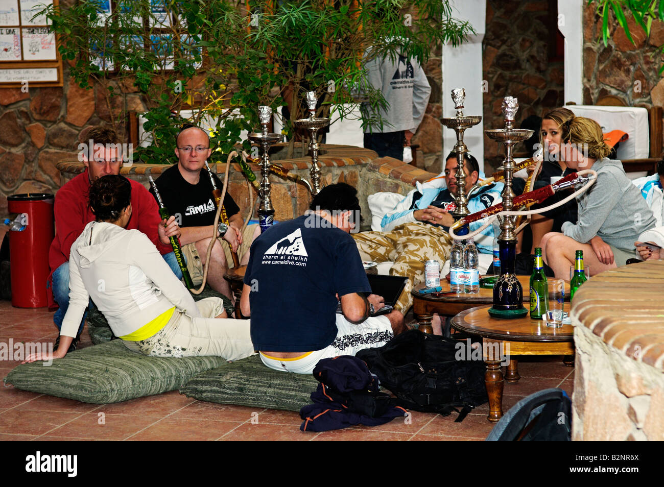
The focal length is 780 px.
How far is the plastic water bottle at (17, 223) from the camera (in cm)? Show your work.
Opposite edges: (9, 223), (28, 223)
Physical size ≈ 12.9 cm
Size in pixels = 28 - 9 = 19 px
Distance from the camera = focal length * physical size / size in pixels = 780 * 12.9 / 19 = 529.6 cm
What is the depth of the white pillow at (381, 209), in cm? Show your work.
Opposite edges: (397, 193), (372, 230)
Physical size ≈ 34.8 cm
Size in pixels = sqrt((397 - 372)^2 + (230 - 193)^2) = 45 px
Distance from the camera = focal length * physical size / size in pixels = 780 * 34.8 / 45 = 603.2 cm
